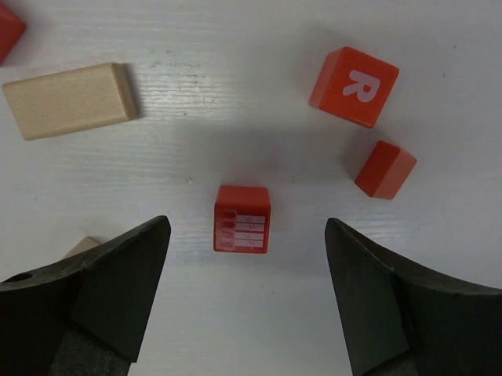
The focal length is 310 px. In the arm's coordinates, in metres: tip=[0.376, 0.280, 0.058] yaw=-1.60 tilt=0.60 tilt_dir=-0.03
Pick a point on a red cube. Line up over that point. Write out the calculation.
Red cube: pixel (242, 218)
Where the gripper would land: (247, 214)
Offset right in the picture ≈ -0.002 m
Offset up in the picture ≈ -0.002 m
Picture right, in the arm's axes = (cos(yaw), sin(yaw)) = (cos(-1.60), sin(-1.60)) = (-0.029, -1.000)
Picture up, in the arm's axes = (-sin(yaw), cos(yaw)) = (1.000, -0.029)
Move = offset right × picture right + offset up × picture up = -0.002 × (-0.029, -1.000) + (-0.002) × (1.000, -0.029) = (-0.002, 0.002) m
Target = tip + move = (0.376, 0.280) + (-0.002, 0.002) = (0.374, 0.282) m
Distance to move = √((-0.002)² + 0.002²) = 0.003 m
Lined up to begin with (within 0.02 m)? 0.003 < 0.02, so yes
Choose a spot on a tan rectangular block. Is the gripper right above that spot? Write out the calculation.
Tan rectangular block: pixel (70, 100)
Where the gripper would land: (247, 214)
Offset right in the picture ≈ -0.091 m
Offset up in the picture ≈ 0.059 m
Picture right, in the arm's axes = (cos(yaw), sin(yaw)) = (cos(-1.60), sin(-1.60)) = (-0.029, -1.000)
Picture up, in the arm's axes = (-sin(yaw), cos(yaw)) = (1.000, -0.029)
Move = offset right × picture right + offset up × picture up = -0.091 × (-0.029, -1.000) + 0.059 × (1.000, -0.029) = (0.062, 0.089) m
Target = tip + move = (0.376, 0.280) + (0.062, 0.089) = (0.438, 0.369) m
Distance to move = √(0.062² + 0.089²) = 0.108 m
Lined up (within 0.02 m)? 0.108 ≥ 0.02, so no
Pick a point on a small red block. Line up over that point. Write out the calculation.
Small red block: pixel (384, 169)
Where the gripper would land: (247, 214)
Offset right in the picture ≈ 0.073 m
Offset up in the picture ≈ 0.023 m
Picture right, in the arm's axes = (cos(yaw), sin(yaw)) = (cos(-1.60), sin(-1.60)) = (-0.029, -1.000)
Picture up, in the arm's axes = (-sin(yaw), cos(yaw)) = (1.000, -0.029)
Move = offset right × picture right + offset up × picture up = 0.073 × (-0.029, -1.000) + 0.023 × (1.000, -0.029) = (0.021, -0.074) m
Target = tip + move = (0.376, 0.280) + (0.021, -0.074) = (0.397, 0.206) m
Distance to move = √(0.021² + (-0.074)²) = 0.077 m
Lined up to begin with (within 0.02 m)? 0.077 ≥ 0.02, so no
